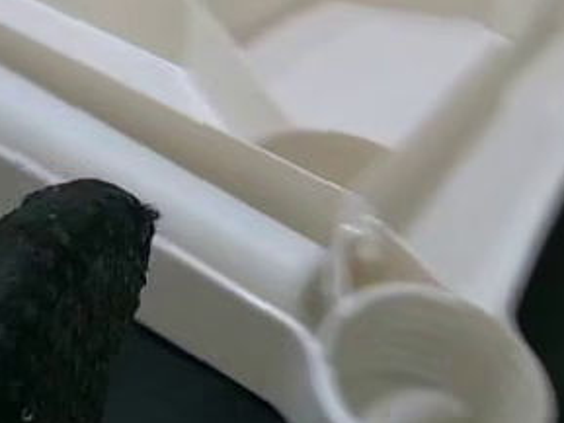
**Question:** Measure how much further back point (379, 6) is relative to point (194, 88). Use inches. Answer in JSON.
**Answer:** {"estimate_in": 4.0}

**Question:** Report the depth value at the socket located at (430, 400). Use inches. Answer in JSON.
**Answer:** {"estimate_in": 7.8}

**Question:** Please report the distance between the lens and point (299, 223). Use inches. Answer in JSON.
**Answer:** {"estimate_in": 8.6}

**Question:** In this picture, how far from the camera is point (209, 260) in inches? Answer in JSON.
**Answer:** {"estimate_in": 8.6}

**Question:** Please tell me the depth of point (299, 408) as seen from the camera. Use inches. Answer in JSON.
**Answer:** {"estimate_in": 7.9}

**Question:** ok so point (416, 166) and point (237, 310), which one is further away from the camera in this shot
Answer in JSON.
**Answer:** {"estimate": "point (416, 166)"}

